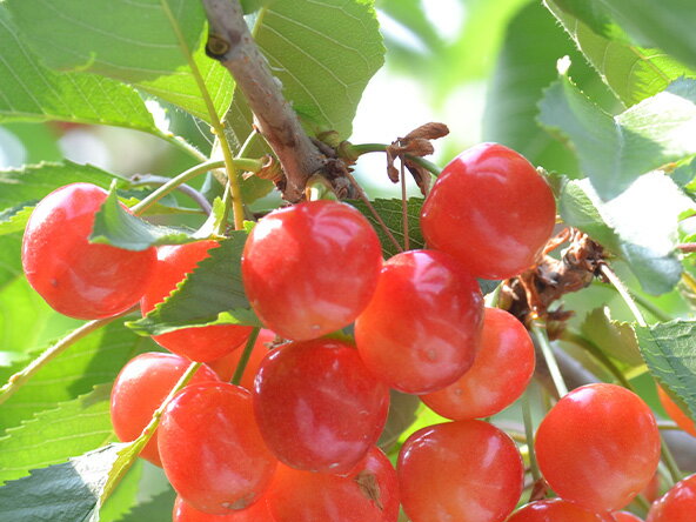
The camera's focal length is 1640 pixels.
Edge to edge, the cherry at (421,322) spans 0.020 m.
